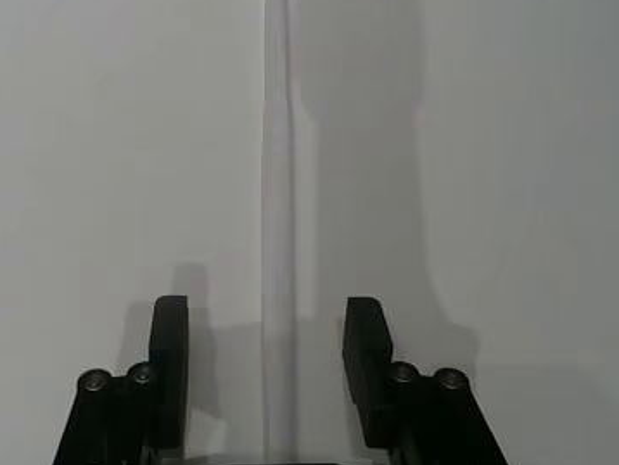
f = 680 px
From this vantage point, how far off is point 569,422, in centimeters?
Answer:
18.6
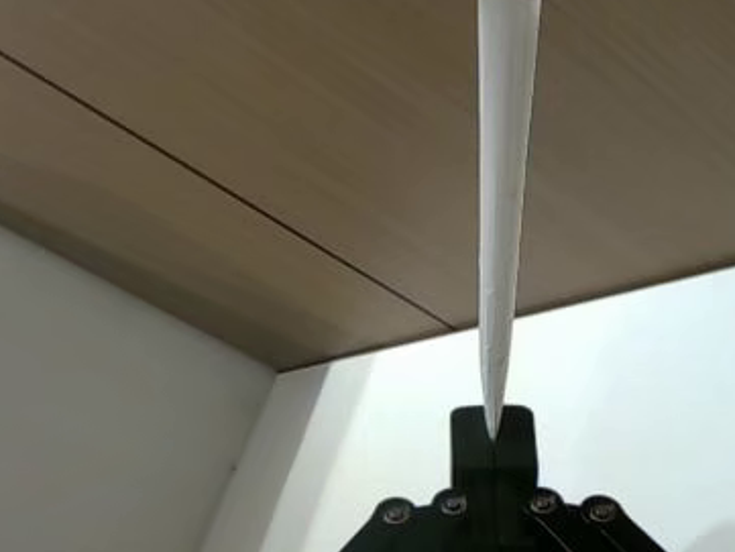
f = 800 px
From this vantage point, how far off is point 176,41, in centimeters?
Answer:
44.1
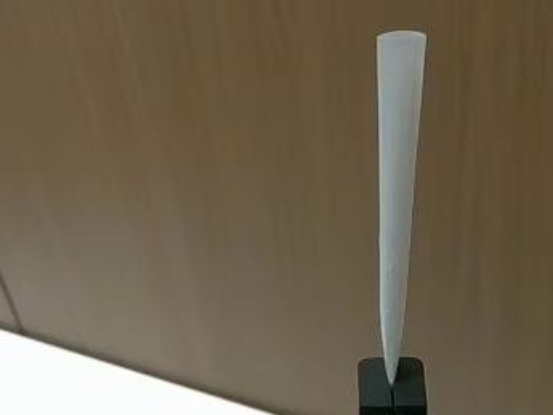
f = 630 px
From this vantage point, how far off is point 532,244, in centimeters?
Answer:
33.3
